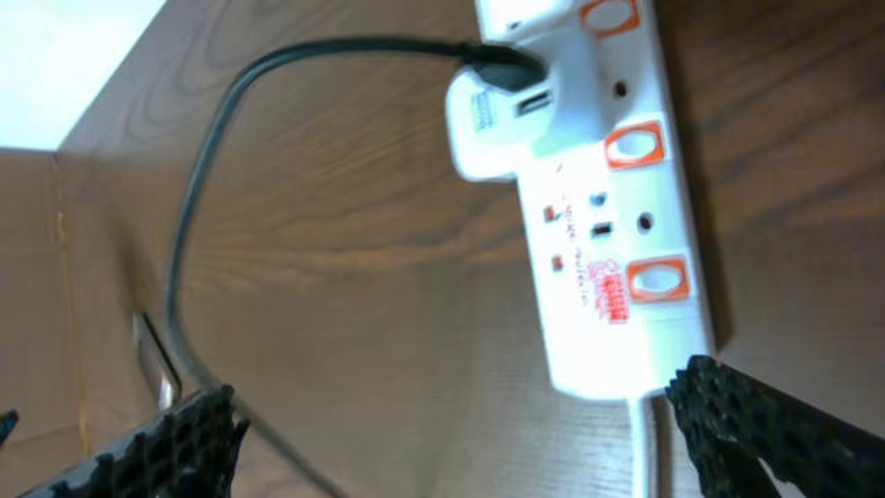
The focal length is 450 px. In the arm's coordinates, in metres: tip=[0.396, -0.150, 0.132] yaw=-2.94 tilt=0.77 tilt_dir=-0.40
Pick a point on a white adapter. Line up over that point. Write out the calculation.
White adapter: pixel (578, 140)
Spot straight below the gripper: (616, 326)
Error right in the picture ≈ -0.006 m
Error up in the picture ≈ 0.073 m
Picture right, in the arm's axes = (cos(yaw), sin(yaw)) = (cos(-2.94), sin(-2.94)) = (-0.980, -0.200)
Picture up, in the arm's axes = (-sin(yaw), cos(yaw)) = (0.200, -0.980)
Move = error right · picture right + error up · picture up = -0.006 · (-0.980, -0.200) + 0.073 · (0.200, -0.980) = (0.020, -0.070) m
Goal = tip + move = (0.396, -0.150) + (0.020, -0.070) = (0.416, -0.220) m
Distance to move = √(0.020² + (-0.070)²) = 0.073 m
Lined up to begin with (within 0.02 m)? 0.073 ≥ 0.02, so no
